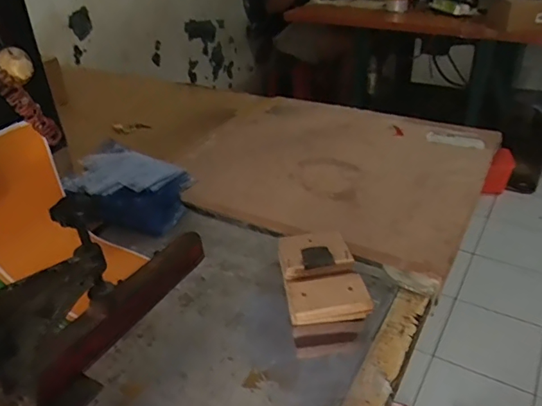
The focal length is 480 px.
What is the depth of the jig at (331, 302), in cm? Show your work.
Endpoints: (317, 232), (339, 351)
Actual size ≈ 13.1 cm
Size in pixels = sqrt((339 - 317)^2 + (351 - 232)^2) = 121 px
Distance = focal length * actual size / size in pixels = 480 * 13.1 / 121 = 52.0 cm
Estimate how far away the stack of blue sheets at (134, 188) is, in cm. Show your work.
Endpoints: (63, 178), (176, 223)
Actual size ≈ 17.7 cm
Size in pixels = sqrt((176 - 63)^2 + (223 - 178)^2) = 122 px
Distance = focal length * actual size / size in pixels = 480 * 17.7 / 122 = 69.6 cm
